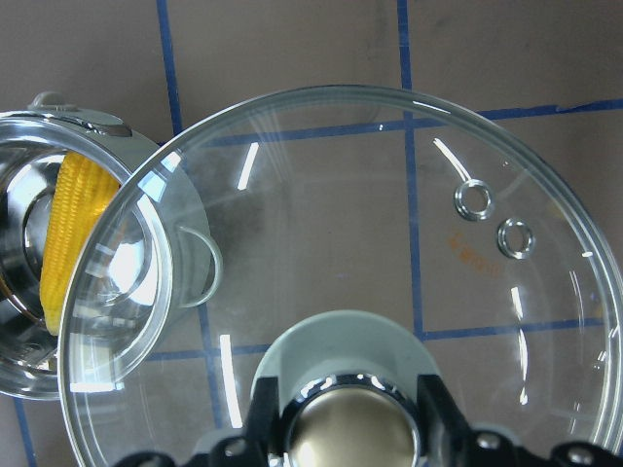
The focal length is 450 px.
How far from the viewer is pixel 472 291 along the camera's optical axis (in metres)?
0.502

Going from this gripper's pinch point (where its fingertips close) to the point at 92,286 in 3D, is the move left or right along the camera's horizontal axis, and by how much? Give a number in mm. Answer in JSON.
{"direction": "left", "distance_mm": 107}

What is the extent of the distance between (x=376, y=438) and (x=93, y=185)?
354 millimetres

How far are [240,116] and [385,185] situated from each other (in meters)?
0.274

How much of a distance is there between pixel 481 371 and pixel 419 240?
0.160m

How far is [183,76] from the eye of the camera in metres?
0.465

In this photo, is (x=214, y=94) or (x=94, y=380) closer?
(x=94, y=380)

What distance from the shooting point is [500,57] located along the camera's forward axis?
457 mm

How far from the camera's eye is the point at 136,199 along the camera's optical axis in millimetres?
194

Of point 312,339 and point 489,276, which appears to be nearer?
point 312,339

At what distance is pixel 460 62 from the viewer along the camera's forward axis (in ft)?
1.504

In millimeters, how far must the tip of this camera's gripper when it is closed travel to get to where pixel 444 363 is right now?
386

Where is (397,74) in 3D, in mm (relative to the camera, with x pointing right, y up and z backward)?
(82, 160, -462)

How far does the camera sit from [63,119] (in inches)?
14.33

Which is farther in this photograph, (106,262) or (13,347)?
(13,347)

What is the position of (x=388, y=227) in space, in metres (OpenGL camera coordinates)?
(0.076, 0.004, -0.476)

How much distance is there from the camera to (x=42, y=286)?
41.9 cm

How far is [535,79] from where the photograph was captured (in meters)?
0.460

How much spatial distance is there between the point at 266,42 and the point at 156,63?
0.380ft

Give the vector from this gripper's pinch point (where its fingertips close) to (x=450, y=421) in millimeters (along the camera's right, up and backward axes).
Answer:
(25, 8, 37)

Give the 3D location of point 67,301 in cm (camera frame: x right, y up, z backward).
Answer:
(-10.3, -2.9, -18.6)

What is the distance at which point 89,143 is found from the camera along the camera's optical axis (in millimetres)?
351

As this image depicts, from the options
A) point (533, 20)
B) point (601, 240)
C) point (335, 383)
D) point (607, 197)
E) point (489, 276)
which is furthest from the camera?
point (607, 197)

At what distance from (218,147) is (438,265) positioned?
0.355 metres

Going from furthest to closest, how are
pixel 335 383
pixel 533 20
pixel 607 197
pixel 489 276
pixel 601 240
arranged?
pixel 607 197
pixel 533 20
pixel 489 276
pixel 601 240
pixel 335 383

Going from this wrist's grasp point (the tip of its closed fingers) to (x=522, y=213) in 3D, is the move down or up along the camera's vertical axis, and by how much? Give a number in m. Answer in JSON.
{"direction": "up", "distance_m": 0.067}

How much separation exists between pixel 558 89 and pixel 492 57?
7.7 cm
